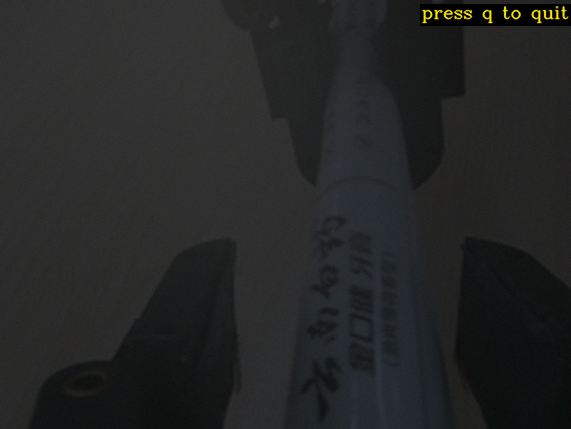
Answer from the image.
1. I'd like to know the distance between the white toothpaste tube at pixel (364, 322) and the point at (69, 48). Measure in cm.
26.8 cm
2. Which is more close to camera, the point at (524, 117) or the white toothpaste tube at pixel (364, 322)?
the white toothpaste tube at pixel (364, 322)
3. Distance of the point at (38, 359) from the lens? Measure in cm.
18.3 cm
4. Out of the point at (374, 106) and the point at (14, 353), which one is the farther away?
the point at (14, 353)
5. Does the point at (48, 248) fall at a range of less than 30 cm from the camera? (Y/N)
Y
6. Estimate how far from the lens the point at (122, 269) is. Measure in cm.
20.0 cm
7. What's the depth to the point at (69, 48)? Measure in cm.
30.0 cm
